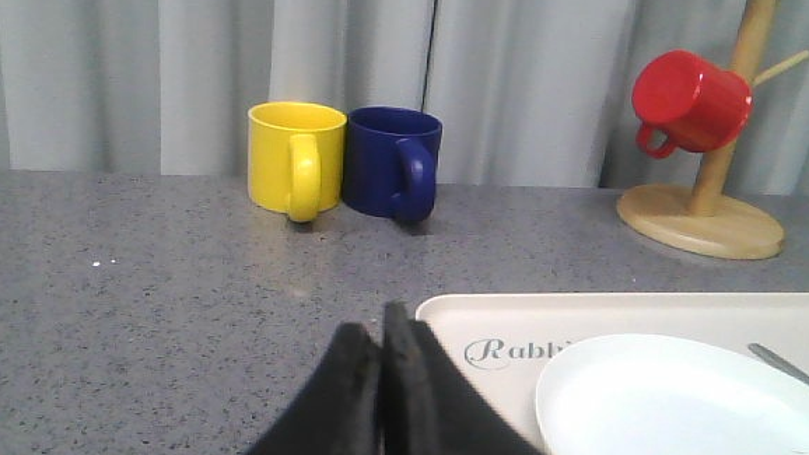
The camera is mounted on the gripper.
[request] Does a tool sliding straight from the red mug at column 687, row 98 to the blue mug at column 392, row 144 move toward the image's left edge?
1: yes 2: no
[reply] 1
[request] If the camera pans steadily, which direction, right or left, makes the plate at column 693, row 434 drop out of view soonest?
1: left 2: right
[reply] 1
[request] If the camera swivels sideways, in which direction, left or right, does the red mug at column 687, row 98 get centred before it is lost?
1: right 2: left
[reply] 1
